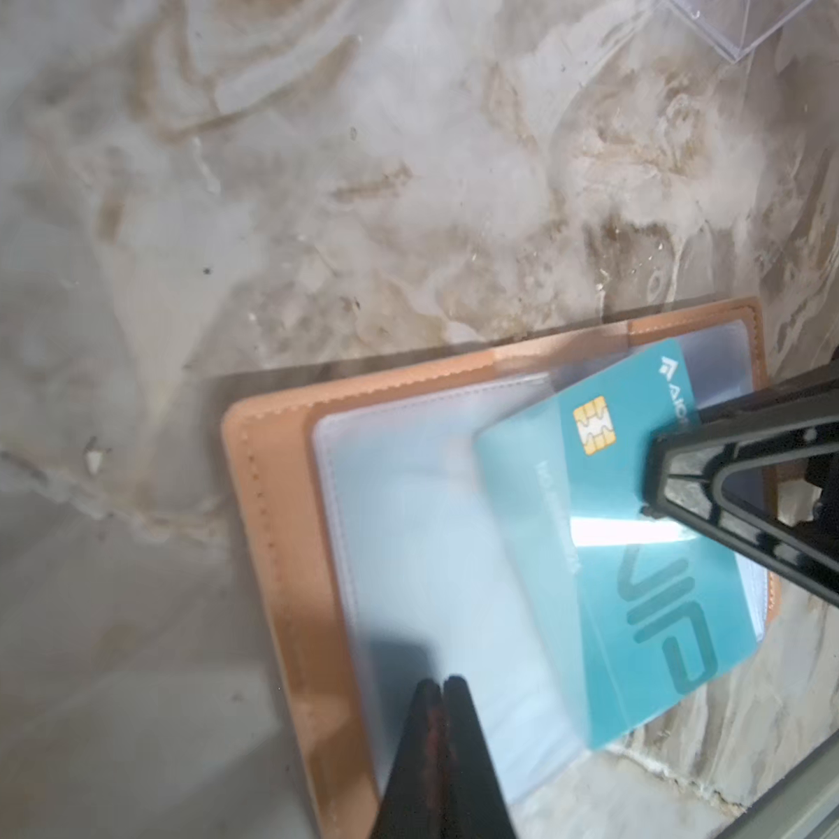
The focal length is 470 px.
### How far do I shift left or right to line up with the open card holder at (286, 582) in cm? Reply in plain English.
From here, 2.8 cm to the left.

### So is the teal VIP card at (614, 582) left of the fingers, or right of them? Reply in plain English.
Confirmed: right.

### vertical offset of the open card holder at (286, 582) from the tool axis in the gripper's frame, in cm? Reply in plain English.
Move the gripper 2.5 cm up.

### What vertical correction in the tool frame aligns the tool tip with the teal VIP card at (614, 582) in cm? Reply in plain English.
It's 0.6 cm up.

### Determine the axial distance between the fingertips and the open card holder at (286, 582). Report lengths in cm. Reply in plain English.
0.8 cm along the approach axis.

